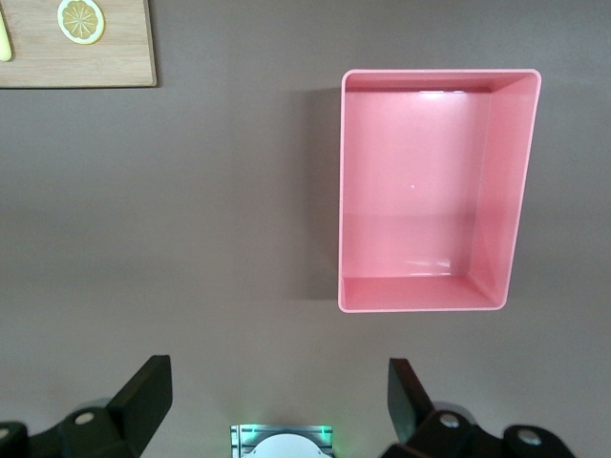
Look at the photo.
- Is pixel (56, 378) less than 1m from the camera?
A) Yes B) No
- A
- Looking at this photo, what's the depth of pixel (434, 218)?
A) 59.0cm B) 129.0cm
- A
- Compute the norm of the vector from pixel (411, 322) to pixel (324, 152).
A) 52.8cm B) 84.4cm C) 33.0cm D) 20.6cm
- C
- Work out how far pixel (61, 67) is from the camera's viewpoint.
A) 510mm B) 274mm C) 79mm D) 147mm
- A
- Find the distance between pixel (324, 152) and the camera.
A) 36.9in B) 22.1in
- B
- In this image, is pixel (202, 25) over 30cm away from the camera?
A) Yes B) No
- A
